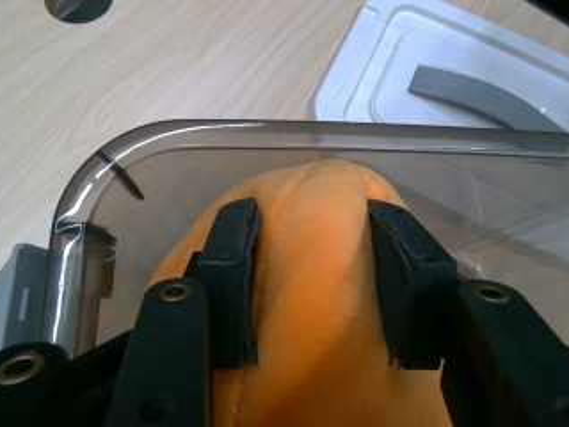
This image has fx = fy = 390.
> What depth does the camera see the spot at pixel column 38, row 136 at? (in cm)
25.4 centimeters
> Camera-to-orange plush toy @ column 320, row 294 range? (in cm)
8.8 centimeters
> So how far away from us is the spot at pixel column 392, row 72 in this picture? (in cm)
29.5 centimeters
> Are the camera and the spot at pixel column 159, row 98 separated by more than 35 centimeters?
no
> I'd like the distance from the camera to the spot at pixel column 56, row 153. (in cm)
25.1 centimeters
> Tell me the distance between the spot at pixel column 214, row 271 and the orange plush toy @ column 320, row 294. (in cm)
2.6 centimeters
